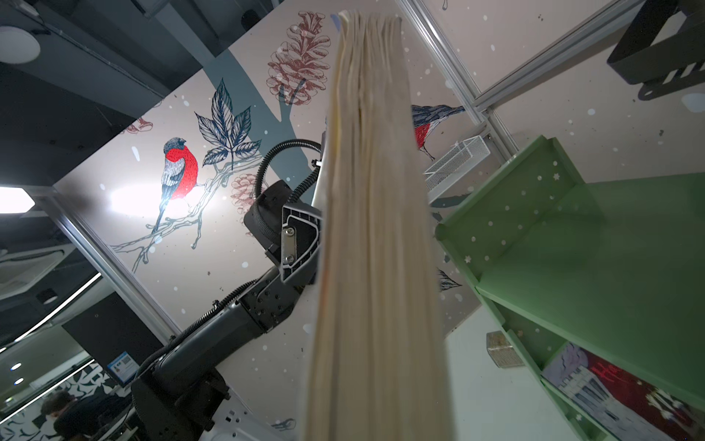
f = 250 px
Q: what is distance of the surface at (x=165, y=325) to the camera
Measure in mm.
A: 662mm
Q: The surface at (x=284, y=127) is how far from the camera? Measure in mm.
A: 683mm
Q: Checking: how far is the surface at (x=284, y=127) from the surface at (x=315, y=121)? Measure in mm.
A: 85mm
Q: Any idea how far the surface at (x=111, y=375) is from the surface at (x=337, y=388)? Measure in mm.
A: 989mm
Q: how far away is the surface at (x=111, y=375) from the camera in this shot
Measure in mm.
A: 690mm
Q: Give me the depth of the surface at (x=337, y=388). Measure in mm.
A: 63mm
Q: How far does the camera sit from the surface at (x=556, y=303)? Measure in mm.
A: 212mm
